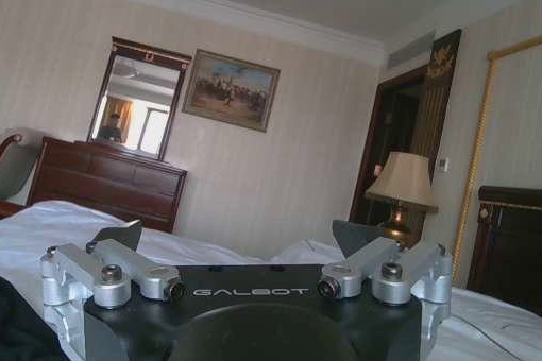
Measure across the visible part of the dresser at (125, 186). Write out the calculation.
Real span ≈ 109.8 cm
Edge pixels: (36, 168), (180, 197)
Span in pixels = √((180 − 36)² + (197 − 168)²) = 147 px
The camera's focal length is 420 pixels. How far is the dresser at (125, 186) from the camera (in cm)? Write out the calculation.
Depth = focal length × real span ÷ span in pixels = 420 × 109.8 ÷ 147 = 313.7 cm
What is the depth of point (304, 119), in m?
3.727
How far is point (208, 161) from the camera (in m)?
3.651
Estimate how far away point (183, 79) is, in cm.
366.1
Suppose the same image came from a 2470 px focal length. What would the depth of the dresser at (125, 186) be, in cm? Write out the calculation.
Depth = focal length × real span ÷ span in pixels = 2470 × 109.8 ÷ 147 = 1844.9 cm
